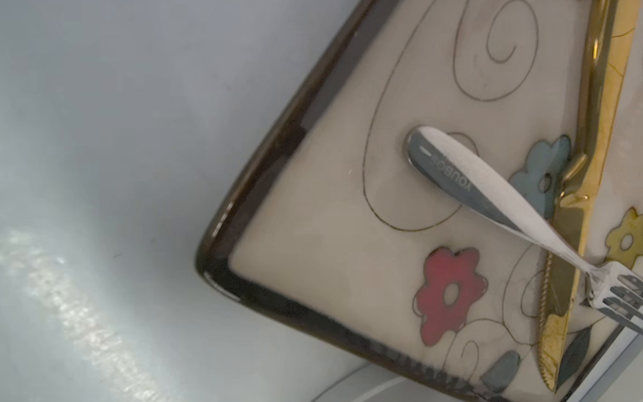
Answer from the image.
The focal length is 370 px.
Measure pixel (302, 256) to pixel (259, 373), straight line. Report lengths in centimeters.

Approx. 5 cm.

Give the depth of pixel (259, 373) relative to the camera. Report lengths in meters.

Approx. 0.14 m.

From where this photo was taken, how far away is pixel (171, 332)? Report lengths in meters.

Approx. 0.12 m.

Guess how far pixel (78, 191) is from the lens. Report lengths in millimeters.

Approx. 99 mm.

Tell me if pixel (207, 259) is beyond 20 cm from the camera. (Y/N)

N.

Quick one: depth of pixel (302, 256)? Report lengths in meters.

Approx. 0.11 m.

